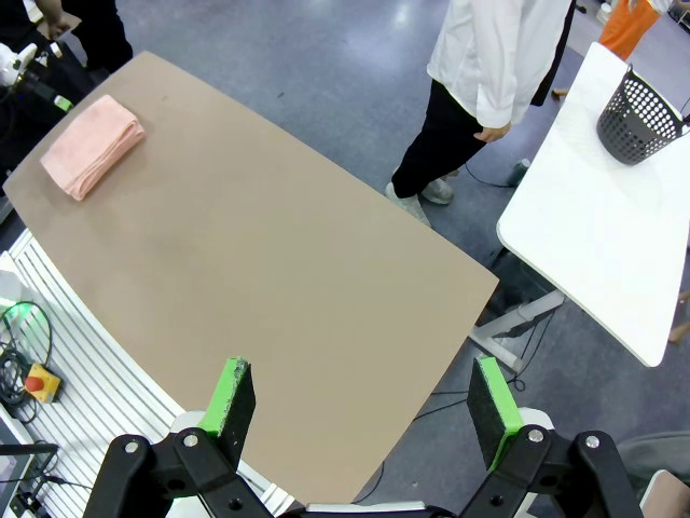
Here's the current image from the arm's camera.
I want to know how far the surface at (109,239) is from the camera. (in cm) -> around 76.0 cm
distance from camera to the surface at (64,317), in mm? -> around 820 mm
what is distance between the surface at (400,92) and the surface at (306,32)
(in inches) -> around 30.7 in
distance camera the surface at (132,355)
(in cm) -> around 68.4 cm
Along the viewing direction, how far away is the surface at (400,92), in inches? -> around 82.4 in
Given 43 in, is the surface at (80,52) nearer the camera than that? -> no
